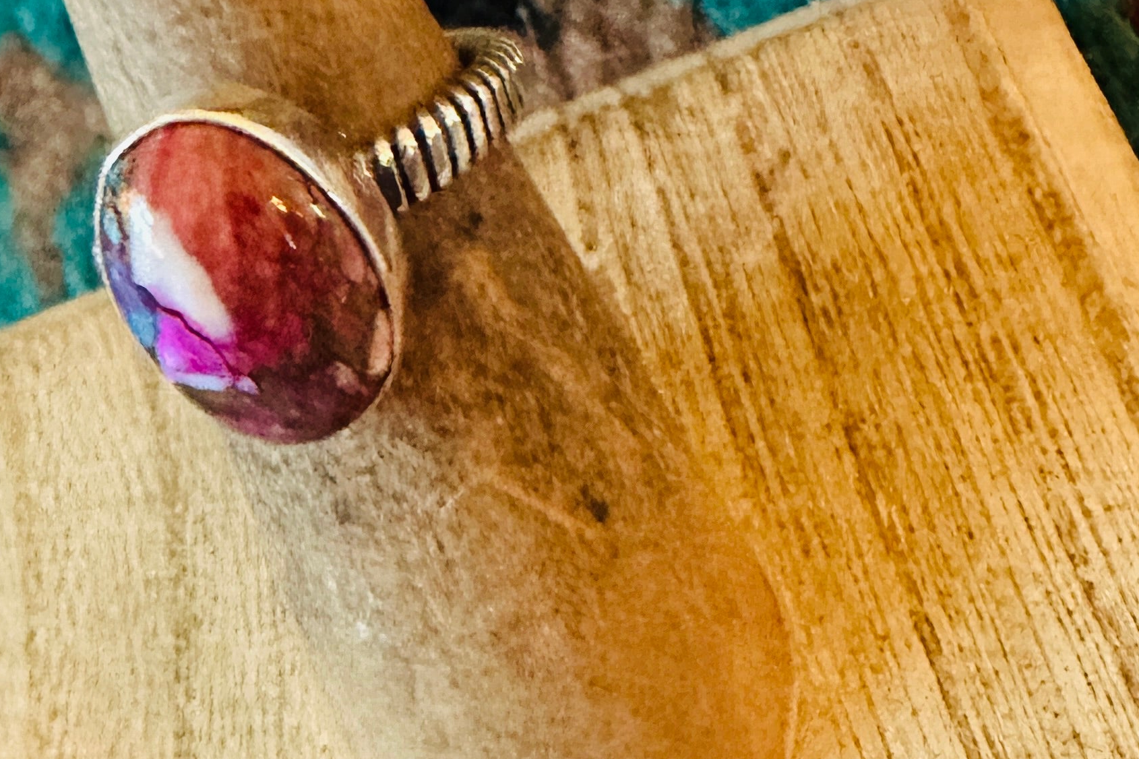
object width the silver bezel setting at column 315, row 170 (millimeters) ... 12
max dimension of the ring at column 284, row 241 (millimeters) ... 22
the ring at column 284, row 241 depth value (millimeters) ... 141
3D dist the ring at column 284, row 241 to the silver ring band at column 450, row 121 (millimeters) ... 12
